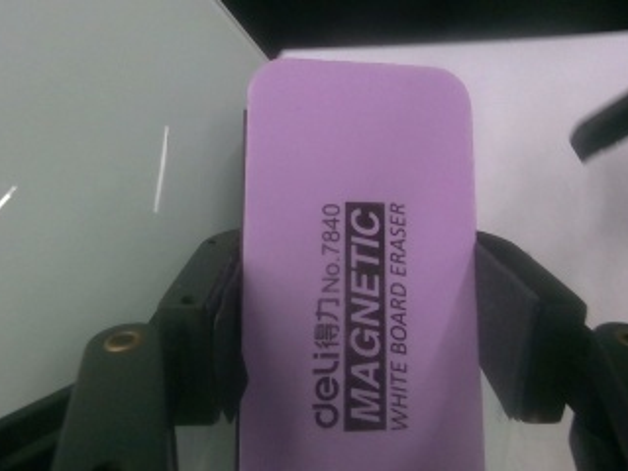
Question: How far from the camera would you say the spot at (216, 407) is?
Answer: I'd estimate 6.8 centimetres.

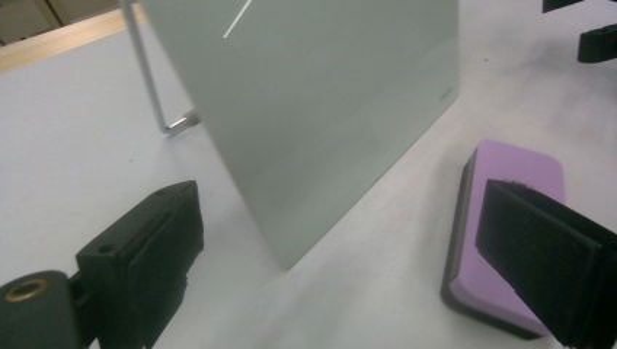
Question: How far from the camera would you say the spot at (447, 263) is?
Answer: I'd estimate 18.5 centimetres.

